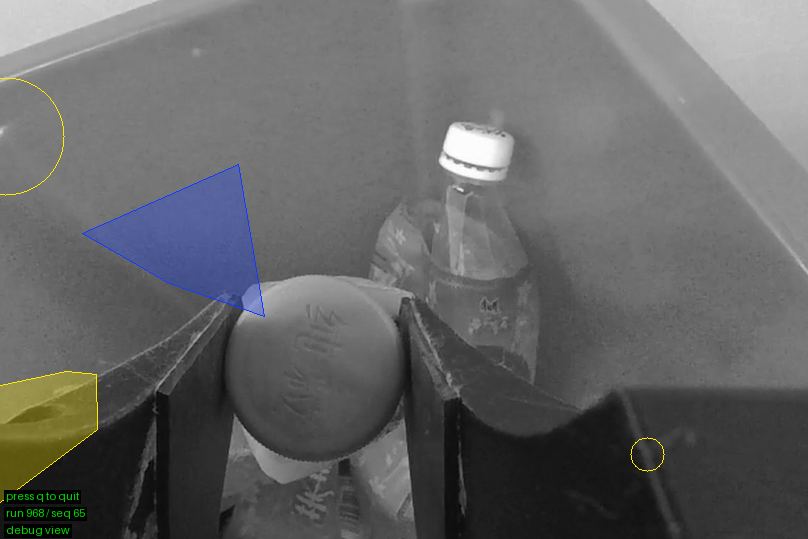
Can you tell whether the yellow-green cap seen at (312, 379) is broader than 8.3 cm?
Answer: no
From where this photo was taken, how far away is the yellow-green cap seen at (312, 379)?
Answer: approximately 11.7 cm
